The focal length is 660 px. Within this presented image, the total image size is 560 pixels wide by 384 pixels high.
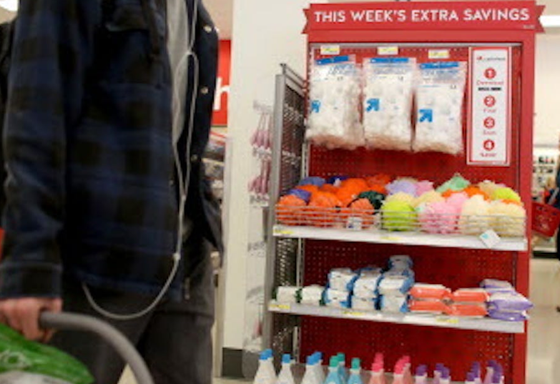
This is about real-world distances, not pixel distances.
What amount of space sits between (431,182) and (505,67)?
650mm

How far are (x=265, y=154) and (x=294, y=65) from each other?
0.91m

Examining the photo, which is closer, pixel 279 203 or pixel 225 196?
pixel 279 203

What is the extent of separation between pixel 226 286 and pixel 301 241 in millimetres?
841

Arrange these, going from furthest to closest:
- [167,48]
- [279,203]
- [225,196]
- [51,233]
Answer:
[225,196], [279,203], [167,48], [51,233]

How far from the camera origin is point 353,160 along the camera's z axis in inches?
135

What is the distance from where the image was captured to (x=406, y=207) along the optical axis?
9.16ft

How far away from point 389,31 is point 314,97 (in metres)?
0.53

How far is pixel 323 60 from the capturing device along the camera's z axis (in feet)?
10.3

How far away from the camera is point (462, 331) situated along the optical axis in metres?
3.21

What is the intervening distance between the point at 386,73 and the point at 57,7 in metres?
2.06

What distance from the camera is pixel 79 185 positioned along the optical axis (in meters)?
1.21

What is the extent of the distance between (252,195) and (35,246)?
2263 mm

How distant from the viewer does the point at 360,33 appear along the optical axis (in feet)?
10.7

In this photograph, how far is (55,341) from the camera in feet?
3.97

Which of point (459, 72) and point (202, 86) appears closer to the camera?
point (202, 86)

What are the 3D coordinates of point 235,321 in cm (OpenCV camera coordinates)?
(-27, 78, 404)

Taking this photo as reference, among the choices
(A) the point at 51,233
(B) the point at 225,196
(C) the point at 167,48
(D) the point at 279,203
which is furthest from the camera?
(B) the point at 225,196

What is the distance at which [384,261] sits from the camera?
337 cm

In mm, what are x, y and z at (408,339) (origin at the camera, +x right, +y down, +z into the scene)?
(642, 734, 3310)

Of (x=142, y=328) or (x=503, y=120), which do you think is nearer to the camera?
(x=142, y=328)

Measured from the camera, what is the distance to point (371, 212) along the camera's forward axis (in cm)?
282

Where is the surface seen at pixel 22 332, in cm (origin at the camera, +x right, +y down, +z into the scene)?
(-42, 23, 108)
